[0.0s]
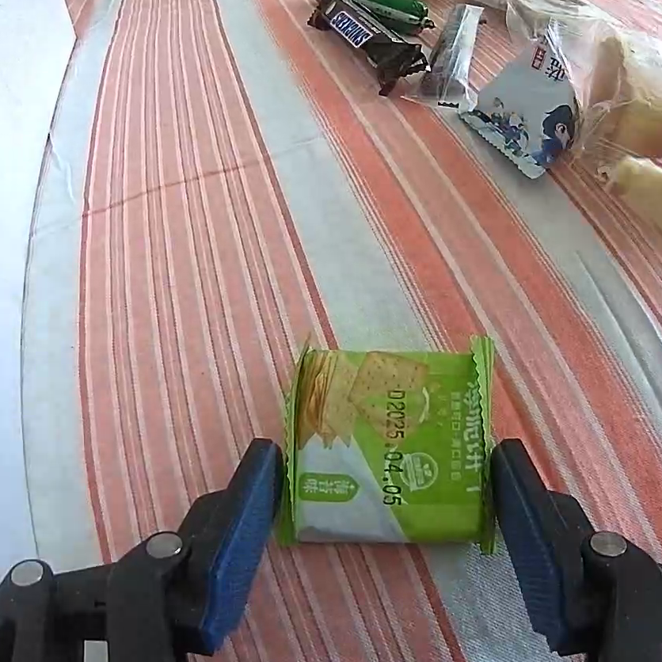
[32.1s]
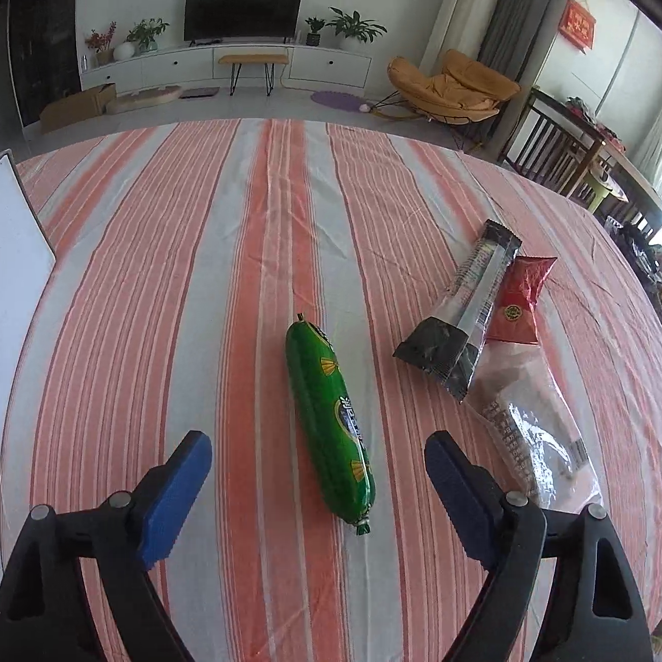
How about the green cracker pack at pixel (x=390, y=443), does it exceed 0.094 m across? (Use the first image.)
no
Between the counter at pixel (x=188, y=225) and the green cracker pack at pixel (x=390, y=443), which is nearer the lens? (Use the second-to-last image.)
the green cracker pack
